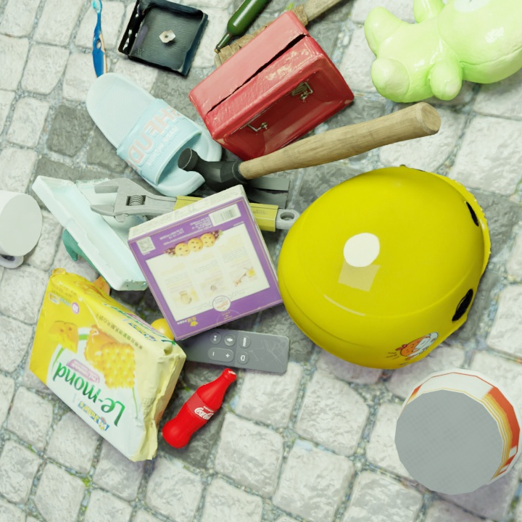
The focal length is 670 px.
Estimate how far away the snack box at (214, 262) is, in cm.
78.1
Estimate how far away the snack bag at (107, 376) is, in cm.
85.6
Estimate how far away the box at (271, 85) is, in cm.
78.5
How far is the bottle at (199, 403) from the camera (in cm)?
82.8
